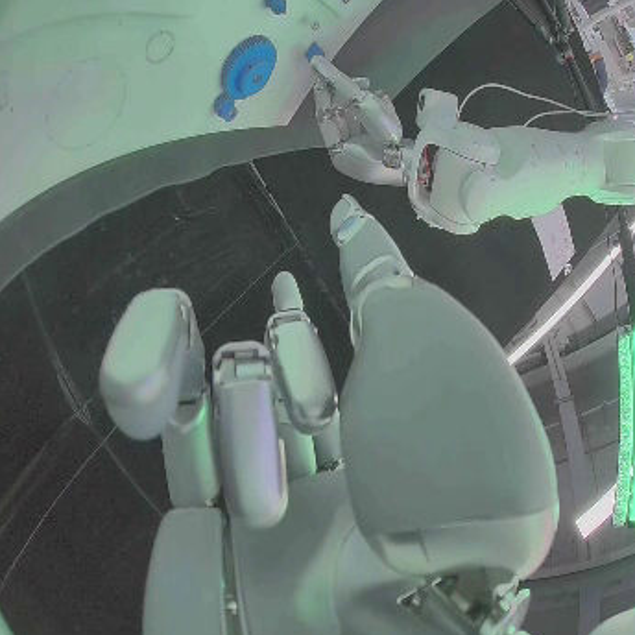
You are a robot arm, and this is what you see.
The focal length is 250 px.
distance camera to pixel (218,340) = 73.9 cm.
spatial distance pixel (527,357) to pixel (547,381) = 34.8 cm.
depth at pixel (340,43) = 27.1 cm.
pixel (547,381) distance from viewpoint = 197.2 cm.
